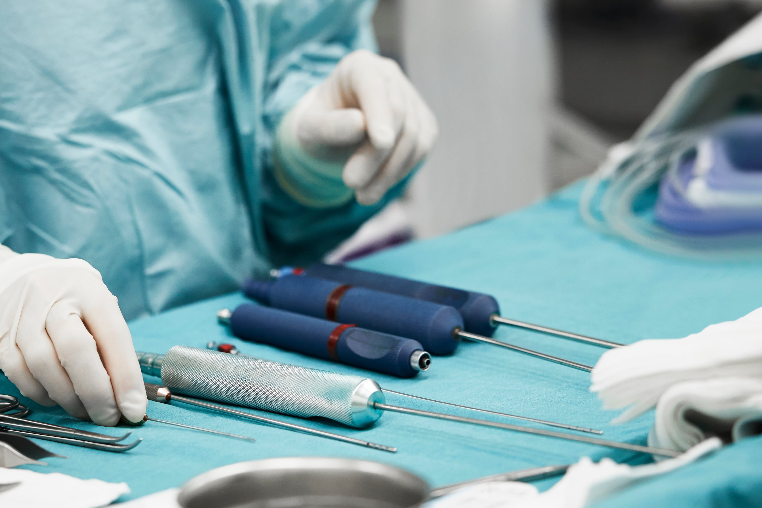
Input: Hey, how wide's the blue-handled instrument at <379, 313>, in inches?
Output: The blue-handled instrument at <379, 313>: about 1.2 inches.
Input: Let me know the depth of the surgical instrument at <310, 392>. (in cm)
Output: 97.6 centimetres from the camera.
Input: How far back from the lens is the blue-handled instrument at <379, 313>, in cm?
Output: That's 112.4 centimetres.
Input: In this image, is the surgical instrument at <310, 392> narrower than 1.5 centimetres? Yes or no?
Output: No
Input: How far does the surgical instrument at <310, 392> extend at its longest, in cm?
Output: I'd guess 36.5 centimetres.
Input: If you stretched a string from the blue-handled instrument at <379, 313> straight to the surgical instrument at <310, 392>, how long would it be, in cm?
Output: Just about 16.5 centimetres.
